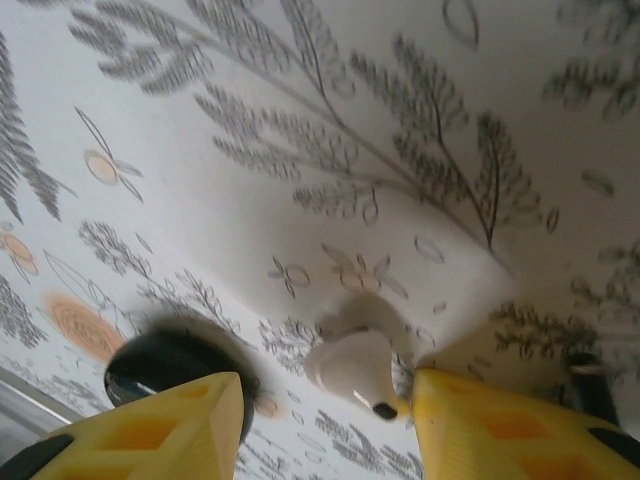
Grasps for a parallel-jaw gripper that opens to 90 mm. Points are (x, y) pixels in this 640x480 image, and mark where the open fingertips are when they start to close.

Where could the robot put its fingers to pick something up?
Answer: [[254, 334], [481, 380]]

